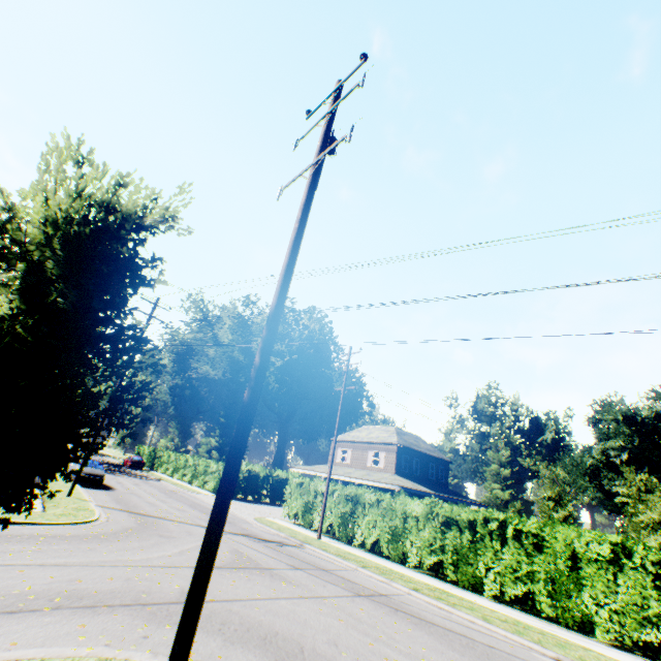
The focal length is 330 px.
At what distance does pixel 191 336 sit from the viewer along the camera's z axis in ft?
238

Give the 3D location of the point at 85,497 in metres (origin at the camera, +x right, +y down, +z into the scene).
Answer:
(-13.07, 8.89, 17.61)

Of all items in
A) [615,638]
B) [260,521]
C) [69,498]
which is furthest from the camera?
[260,521]

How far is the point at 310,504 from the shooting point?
2234 centimetres

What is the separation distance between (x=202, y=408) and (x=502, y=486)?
66.9 m

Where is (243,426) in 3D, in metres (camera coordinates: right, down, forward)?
(-1.26, 1.38, 4.76)

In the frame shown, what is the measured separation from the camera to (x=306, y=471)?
3828 centimetres

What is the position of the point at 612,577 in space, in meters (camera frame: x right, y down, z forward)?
(9.53, 8.34, 11.15)

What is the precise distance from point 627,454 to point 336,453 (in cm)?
4214

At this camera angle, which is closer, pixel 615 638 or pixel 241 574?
pixel 241 574

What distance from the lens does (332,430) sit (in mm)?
67812

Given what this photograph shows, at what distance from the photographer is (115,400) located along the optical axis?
4.92m

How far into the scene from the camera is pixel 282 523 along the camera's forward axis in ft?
72.9

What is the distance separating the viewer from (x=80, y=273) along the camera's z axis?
4465 millimetres

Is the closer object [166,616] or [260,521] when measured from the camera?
[166,616]

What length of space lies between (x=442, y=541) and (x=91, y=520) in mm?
15076

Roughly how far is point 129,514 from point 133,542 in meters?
5.52

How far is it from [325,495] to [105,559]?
12.5 meters

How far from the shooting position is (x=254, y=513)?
2427 centimetres

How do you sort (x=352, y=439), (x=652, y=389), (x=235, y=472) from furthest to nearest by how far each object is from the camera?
1. (x=652, y=389)
2. (x=352, y=439)
3. (x=235, y=472)

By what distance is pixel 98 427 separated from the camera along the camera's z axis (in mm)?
4617

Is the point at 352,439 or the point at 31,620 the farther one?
the point at 352,439

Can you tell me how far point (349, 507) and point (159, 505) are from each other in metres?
11.6
